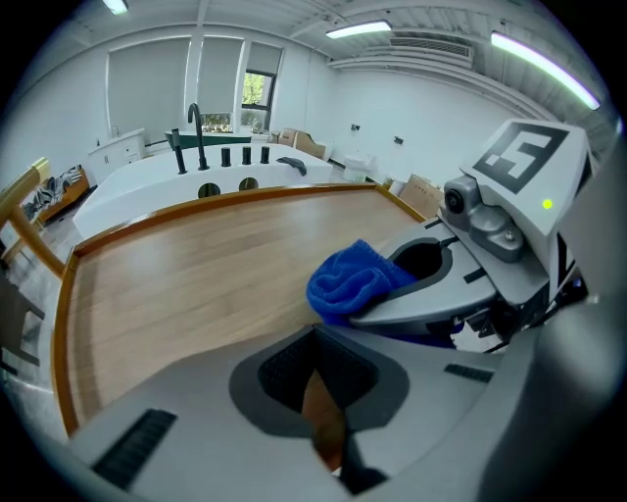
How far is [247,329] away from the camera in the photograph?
10.8 centimetres

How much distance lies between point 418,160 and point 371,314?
10.696 feet

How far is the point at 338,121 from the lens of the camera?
2.94 metres

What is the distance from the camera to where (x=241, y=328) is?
0.351 feet

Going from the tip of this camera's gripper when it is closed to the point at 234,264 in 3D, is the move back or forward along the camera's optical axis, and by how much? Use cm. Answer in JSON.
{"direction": "forward", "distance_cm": 3.3}

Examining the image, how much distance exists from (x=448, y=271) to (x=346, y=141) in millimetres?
4060

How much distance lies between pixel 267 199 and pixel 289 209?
0.04 metres

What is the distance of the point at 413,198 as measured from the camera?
1844 mm

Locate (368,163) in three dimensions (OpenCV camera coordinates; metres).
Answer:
(1.129, -1.799, 2.634)

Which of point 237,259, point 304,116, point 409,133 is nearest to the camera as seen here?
point 237,259

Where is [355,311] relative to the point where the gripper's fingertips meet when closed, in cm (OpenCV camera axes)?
(2.1, -1.2, -1.3)

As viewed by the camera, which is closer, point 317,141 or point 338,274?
point 338,274

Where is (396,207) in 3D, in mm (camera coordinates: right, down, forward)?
(213, -115, 343)

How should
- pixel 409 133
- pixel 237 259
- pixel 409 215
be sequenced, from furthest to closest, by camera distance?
1. pixel 409 133
2. pixel 409 215
3. pixel 237 259

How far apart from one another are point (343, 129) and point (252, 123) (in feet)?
7.12

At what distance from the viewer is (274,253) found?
0.540 ft

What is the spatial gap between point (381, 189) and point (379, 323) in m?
0.40

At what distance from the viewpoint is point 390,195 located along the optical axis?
0.36m

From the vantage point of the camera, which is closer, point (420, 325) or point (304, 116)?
point (420, 325)

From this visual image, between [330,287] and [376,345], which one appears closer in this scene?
[376,345]

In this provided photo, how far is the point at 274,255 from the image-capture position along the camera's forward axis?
16.3cm

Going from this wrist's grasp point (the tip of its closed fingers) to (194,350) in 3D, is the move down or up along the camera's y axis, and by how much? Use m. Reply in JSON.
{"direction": "down", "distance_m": 0.023}

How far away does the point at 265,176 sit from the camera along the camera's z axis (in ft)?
2.37

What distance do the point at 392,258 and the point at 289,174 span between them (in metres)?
0.84

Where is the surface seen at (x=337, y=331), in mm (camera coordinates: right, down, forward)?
(16, 53, 91)

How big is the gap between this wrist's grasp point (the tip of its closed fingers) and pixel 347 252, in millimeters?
56

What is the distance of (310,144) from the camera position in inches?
98.24
